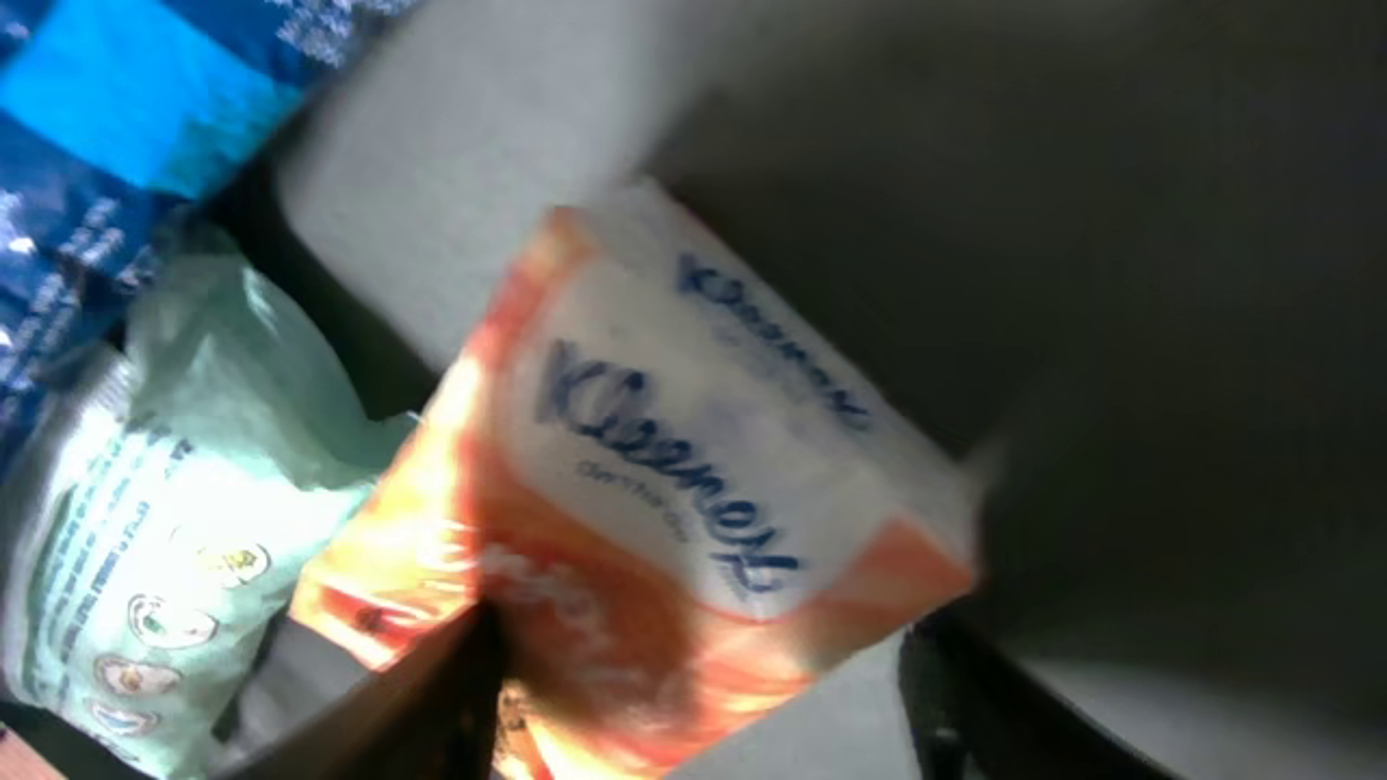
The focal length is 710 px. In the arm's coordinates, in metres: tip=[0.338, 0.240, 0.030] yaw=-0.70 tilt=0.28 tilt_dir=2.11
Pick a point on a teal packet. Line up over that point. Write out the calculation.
Teal packet: pixel (209, 453)
Spot straight below the gripper: (692, 640)
Error right in the image ≈ -0.062 m
Error up in the image ≈ 0.025 m
Image right, in the arm's axes = (cos(yaw), sin(yaw)) = (cos(-0.70), sin(-0.70)) = (0.765, -0.644)
Image up, in the arm's axes = (-sin(yaw), cos(yaw)) = (0.644, 0.765)
Move = error right × image right + error up × image up = -0.062 × (0.765, -0.644) + 0.025 × (0.644, 0.765) = (-0.031, 0.059) m
Target = tip + move = (0.338, 0.240) + (-0.031, 0.059) = (0.307, 0.299) m
Distance to move = √((-0.031)² + 0.059²) = 0.067 m
Lined up to begin with (within 0.02 m)? 0.067 ≥ 0.02, so no
